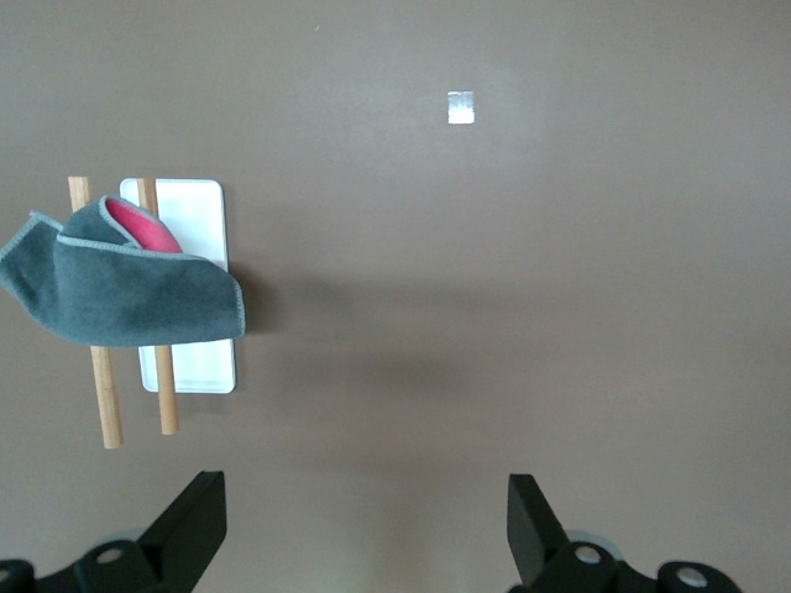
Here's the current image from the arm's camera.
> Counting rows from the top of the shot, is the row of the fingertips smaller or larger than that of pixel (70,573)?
smaller
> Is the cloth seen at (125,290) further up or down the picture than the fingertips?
up
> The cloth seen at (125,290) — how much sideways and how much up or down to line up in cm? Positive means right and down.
-21.8, -5.1
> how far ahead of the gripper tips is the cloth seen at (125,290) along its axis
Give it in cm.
23.7
